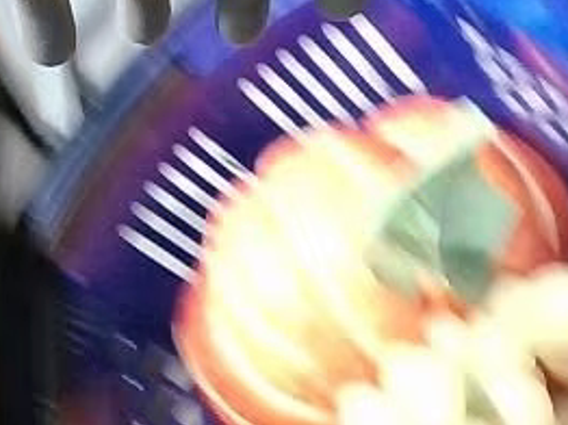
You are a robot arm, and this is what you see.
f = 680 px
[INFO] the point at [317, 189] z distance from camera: 32.8 cm.
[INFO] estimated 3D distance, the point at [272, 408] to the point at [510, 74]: 20.1 cm.
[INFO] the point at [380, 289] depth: 30.7 cm.
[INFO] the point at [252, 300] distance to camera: 33.3 cm.
